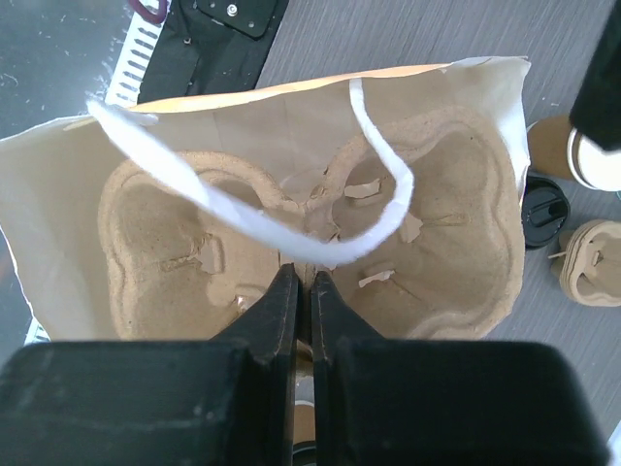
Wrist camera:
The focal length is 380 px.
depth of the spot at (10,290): 15.6 inches
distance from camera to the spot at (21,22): 13.6 inches
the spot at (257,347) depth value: 2.9 inches
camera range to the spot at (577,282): 18.9 inches
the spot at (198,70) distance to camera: 14.9 inches
